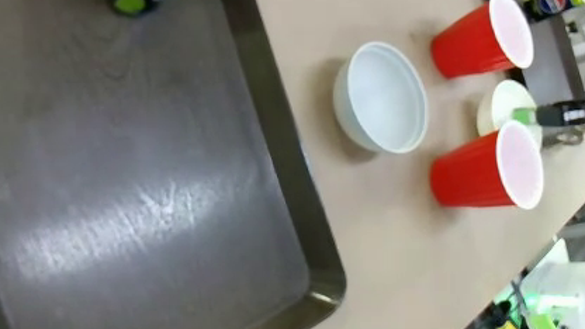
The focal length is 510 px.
Suppose the robot wants the cup to leave its view as fast as possible. Should it rotate the camera left or right? -> left
The tray near (132, 200) lands on which side, left or right, if the image is flipped side-to-side? -> right
With the camera turning rightward, would whatever is at the centre of the current view leave the shot later or earlier than the cup? -> earlier
